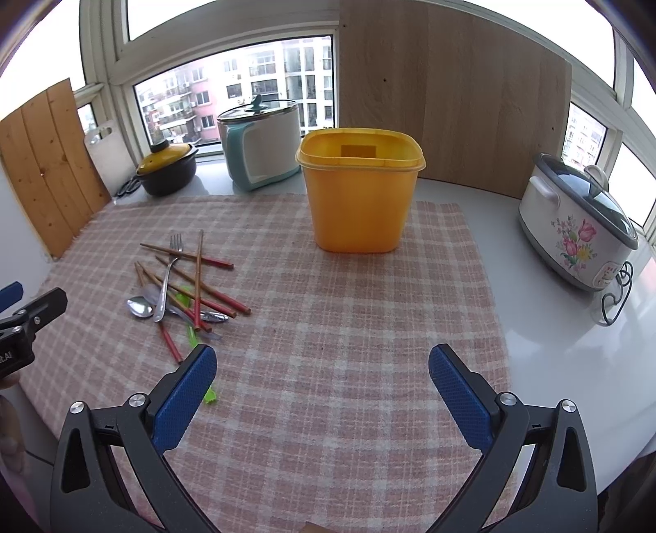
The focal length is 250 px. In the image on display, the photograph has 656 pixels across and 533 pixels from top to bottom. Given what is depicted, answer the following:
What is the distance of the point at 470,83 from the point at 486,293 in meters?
0.41

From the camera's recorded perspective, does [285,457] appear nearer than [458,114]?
Yes

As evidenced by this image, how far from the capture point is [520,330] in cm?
24.7

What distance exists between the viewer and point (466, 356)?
0.23 metres

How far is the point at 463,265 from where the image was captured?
321 millimetres

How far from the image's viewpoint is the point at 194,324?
25.1cm

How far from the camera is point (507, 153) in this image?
15.76 inches

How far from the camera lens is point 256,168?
1.441 ft

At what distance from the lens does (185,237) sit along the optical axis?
0.39 meters

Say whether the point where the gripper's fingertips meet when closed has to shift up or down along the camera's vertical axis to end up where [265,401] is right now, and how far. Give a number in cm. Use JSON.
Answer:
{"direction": "down", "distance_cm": 8.8}

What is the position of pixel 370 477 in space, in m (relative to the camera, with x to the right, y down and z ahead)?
(0.041, 0.179, 0.164)

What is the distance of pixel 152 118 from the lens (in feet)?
1.88

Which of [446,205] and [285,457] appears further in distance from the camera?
[446,205]

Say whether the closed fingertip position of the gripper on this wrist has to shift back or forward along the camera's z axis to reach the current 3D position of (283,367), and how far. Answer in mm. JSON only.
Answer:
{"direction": "forward", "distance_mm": 112}

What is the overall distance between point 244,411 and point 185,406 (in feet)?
0.52

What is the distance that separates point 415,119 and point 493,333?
0.42m

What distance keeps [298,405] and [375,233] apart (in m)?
0.22

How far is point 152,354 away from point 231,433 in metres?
0.14

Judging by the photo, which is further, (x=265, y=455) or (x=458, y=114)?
(x=458, y=114)

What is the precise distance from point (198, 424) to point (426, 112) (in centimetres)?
61.2

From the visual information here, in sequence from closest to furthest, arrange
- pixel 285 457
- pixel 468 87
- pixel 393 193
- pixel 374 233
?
pixel 285 457, pixel 393 193, pixel 374 233, pixel 468 87

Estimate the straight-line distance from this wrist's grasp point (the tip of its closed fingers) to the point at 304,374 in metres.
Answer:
0.13

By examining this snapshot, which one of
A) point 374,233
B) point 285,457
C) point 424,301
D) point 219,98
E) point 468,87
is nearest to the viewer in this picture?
point 285,457

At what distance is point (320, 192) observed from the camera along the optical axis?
10.63 inches

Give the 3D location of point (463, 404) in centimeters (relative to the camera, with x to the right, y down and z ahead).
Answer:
(5.1, 4.9, 7.3)

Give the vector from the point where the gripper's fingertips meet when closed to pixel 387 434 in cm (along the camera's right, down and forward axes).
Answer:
(5.7, 11.1, 6.2)

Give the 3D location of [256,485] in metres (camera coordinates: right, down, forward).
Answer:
(-0.059, 0.190, 0.160)
